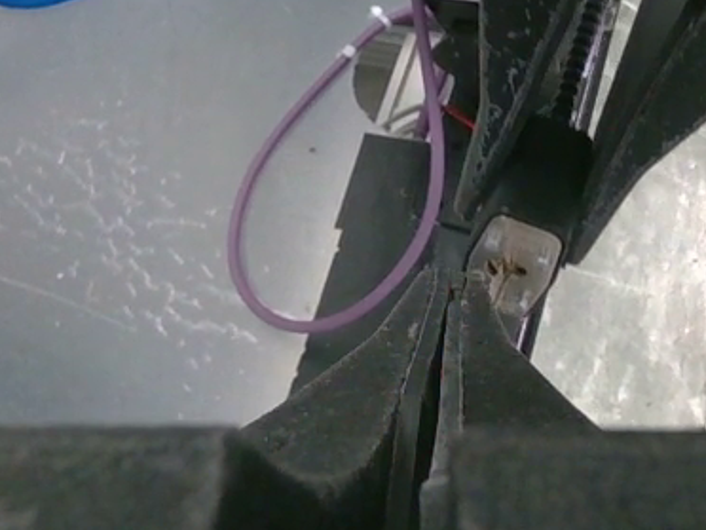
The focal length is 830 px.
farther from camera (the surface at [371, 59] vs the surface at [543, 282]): the surface at [371, 59]
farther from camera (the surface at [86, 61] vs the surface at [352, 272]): the surface at [86, 61]
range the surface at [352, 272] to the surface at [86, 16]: 0.285 m
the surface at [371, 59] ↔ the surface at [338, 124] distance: 0.049 m
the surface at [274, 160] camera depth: 0.535 m
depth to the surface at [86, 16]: 0.608 m
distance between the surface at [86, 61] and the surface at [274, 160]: 0.165 m
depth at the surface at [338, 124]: 0.530 m
